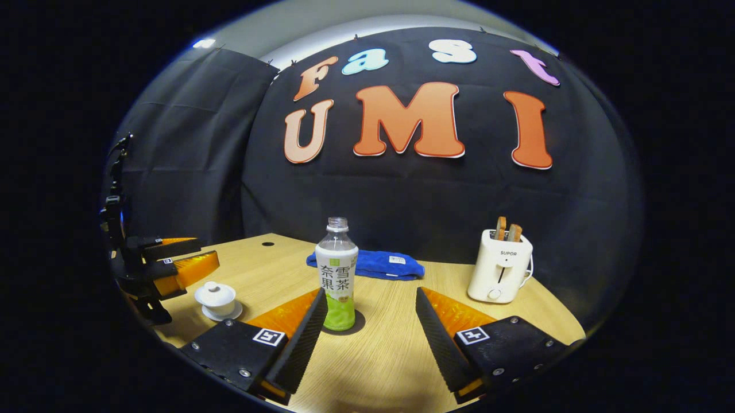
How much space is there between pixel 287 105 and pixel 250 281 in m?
0.986

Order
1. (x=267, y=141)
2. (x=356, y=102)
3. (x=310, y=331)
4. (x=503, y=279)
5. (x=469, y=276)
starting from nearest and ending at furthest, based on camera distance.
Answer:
(x=310, y=331) → (x=503, y=279) → (x=469, y=276) → (x=356, y=102) → (x=267, y=141)

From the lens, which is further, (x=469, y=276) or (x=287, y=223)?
(x=287, y=223)

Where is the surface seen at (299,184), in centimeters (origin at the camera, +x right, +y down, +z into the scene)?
(-29.3, -12.7, 72.5)

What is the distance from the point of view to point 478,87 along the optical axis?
0.415 metres

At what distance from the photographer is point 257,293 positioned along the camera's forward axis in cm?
31.0

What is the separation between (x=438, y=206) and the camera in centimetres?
51.8

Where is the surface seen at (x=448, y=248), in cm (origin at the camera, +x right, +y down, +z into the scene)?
(24.7, 13.1, 52.2)

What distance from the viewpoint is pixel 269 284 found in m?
0.360

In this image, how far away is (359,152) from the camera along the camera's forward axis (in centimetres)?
59.5

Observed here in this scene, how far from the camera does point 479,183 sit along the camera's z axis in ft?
1.514

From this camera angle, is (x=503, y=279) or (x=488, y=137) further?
(x=488, y=137)

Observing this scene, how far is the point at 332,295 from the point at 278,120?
3.338ft

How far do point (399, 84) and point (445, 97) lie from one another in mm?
196

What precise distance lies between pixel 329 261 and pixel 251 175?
0.922 metres

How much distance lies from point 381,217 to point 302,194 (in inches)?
13.90

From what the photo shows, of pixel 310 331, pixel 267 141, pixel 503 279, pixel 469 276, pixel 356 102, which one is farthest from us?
pixel 267 141

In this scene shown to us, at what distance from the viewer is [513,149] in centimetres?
39.7

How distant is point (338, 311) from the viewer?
22.5 cm

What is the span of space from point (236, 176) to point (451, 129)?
1.087 m

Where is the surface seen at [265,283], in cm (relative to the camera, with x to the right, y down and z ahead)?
(-25.2, 19.9, 36.0)

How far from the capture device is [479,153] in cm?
45.2
